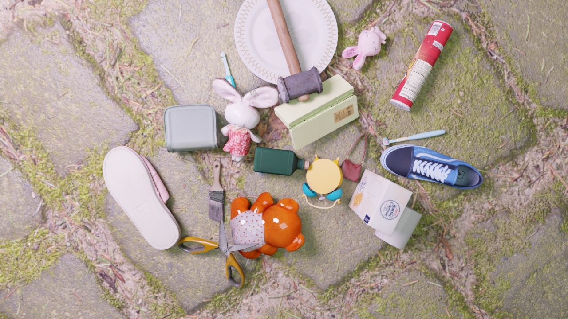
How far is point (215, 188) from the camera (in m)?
1.00
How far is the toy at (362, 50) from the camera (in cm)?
96.6
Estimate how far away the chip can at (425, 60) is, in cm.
97.2
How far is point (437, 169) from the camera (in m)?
0.93
